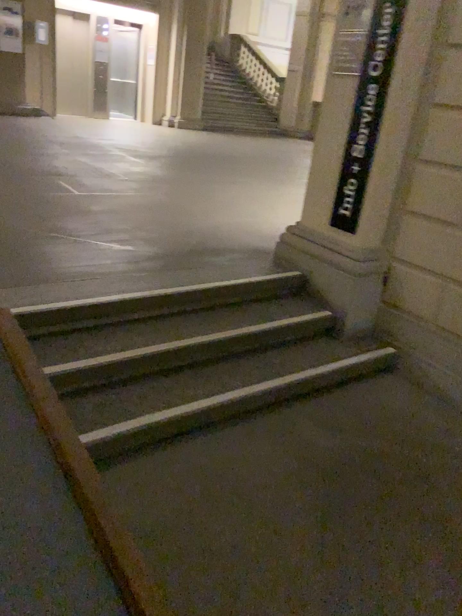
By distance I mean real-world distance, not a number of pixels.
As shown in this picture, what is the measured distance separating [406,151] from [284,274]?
38.4 inches

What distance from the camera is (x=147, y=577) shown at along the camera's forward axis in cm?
157

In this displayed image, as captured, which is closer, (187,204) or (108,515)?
(108,515)

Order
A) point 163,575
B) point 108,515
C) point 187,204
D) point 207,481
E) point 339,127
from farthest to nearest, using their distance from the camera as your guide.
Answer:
1. point 187,204
2. point 339,127
3. point 207,481
4. point 163,575
5. point 108,515

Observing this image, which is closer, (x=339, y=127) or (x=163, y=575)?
(x=163, y=575)

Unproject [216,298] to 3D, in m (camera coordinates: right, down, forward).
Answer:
(-0.08, -0.02, 2.94)

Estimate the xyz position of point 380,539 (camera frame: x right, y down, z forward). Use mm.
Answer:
(544, 862, 1852)

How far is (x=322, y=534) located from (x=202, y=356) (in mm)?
1055

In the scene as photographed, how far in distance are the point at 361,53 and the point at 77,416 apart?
2374mm

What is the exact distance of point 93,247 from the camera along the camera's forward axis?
3.24 meters

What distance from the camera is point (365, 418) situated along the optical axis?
2.56 metres

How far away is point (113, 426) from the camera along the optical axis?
80.1 inches

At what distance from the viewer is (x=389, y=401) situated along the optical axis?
107 inches

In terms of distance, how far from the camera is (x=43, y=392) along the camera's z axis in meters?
1.71

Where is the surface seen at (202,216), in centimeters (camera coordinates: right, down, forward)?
(-24, -71, 430)

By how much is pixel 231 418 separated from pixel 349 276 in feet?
3.68

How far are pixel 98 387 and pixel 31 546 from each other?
984mm

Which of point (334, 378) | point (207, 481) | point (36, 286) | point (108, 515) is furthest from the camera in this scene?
point (334, 378)

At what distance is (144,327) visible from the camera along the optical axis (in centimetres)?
258

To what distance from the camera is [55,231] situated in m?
3.49

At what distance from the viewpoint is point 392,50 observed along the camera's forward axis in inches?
103

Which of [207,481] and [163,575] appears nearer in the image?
[163,575]

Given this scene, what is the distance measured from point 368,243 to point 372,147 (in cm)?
54
